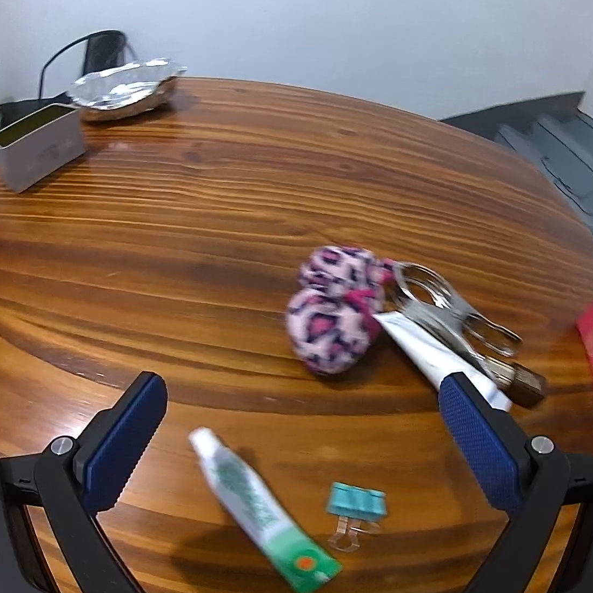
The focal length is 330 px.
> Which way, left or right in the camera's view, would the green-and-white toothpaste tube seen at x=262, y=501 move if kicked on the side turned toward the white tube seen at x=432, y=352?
Left
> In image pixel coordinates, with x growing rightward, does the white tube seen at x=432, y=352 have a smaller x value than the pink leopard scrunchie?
No
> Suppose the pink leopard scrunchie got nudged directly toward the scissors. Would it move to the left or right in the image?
Right
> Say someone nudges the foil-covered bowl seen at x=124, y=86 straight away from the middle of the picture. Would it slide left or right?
Left
